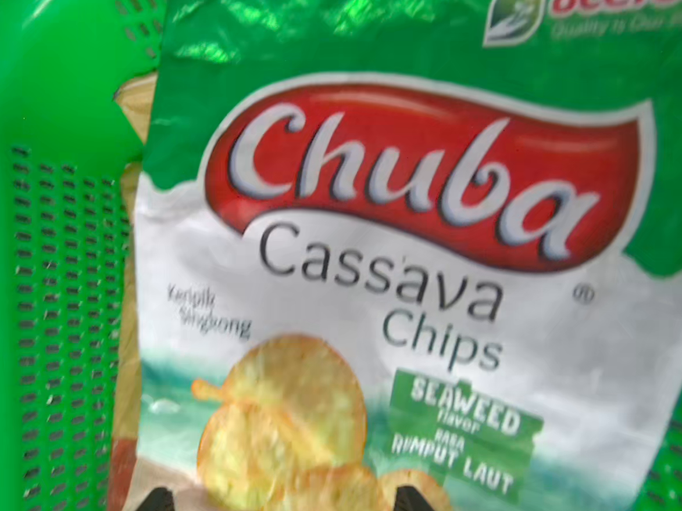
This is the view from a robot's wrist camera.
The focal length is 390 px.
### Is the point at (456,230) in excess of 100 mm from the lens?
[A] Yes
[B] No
[A]

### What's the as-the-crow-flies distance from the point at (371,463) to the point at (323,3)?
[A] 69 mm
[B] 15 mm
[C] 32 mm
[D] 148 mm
[D]

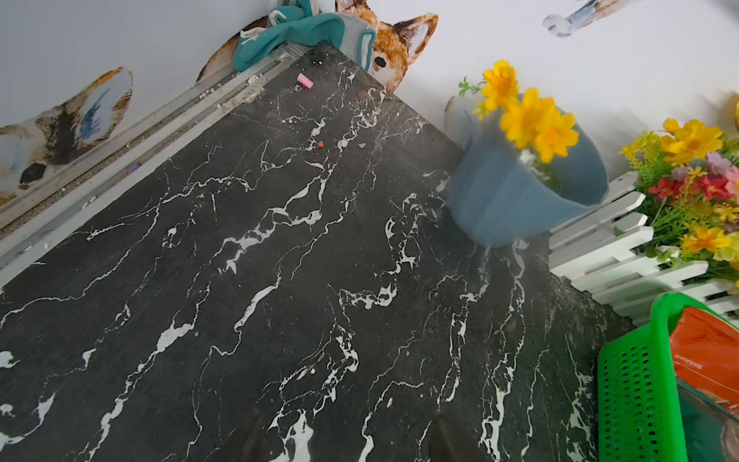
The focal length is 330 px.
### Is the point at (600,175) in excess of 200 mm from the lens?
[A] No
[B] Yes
[B]

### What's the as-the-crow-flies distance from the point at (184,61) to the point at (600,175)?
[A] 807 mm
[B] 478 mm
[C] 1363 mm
[B]

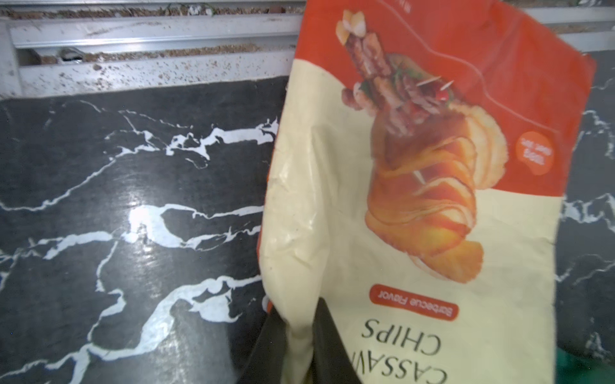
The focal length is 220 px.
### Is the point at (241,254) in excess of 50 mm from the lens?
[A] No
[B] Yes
[B]

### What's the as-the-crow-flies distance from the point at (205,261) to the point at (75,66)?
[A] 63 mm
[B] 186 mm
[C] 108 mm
[C]

